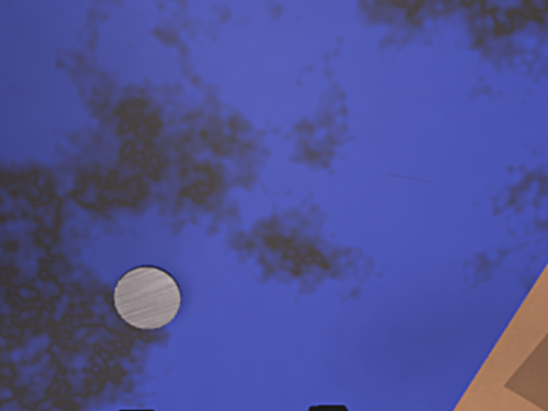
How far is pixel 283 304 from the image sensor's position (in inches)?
8.26

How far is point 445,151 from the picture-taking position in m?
0.197

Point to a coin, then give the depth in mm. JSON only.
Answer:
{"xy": [147, 296], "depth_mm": 205}

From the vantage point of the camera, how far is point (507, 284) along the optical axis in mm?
210

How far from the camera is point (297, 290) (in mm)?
209

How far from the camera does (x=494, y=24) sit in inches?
7.37

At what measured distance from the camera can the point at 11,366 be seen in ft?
0.698

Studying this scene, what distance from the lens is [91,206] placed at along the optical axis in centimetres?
19.9
